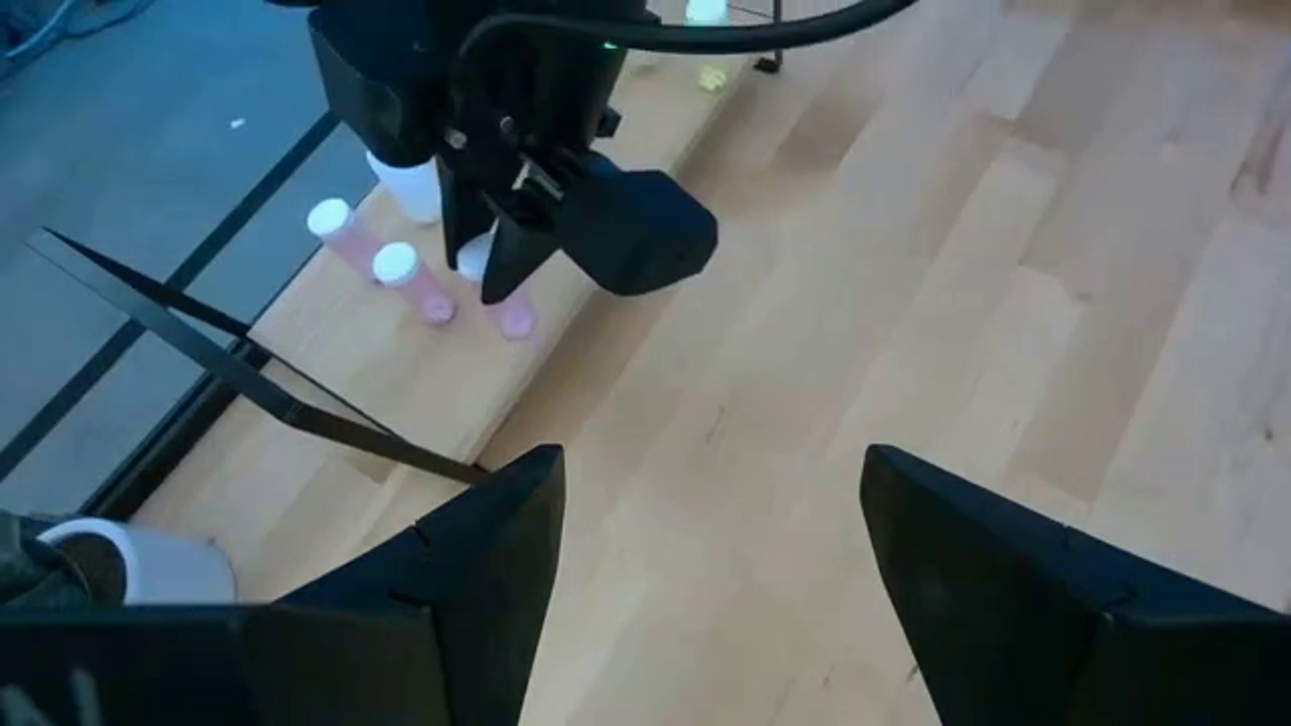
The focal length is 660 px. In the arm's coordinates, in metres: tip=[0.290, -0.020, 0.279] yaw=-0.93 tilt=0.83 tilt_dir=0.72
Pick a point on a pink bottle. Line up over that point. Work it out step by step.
Pink bottle: pixel (400, 273)
Spot straight below the gripper: (719, 640)
Offset right in the image ≈ -0.174 m
Offset up in the image ≈ 0.191 m
Image right, in the arm's axes = (cos(yaw), sin(yaw)) = (cos(-0.93), sin(-0.93)) = (0.598, -0.802)
Image up, in the arm's axes = (-sin(yaw), cos(yaw)) = (0.802, 0.598)
Move = offset right × image right + offset up × image up = -0.174 × (0.598, -0.802) + 0.191 × (0.802, 0.598) = (0.049, 0.254) m
New position = tip + move = (0.290, -0.020) + (0.049, 0.254) = (0.339, 0.234) m
Length of the move = √(0.049² + 0.254²) = 0.259 m
Lined up already (within 0.02 m)? 0.259 ≥ 0.02, so no
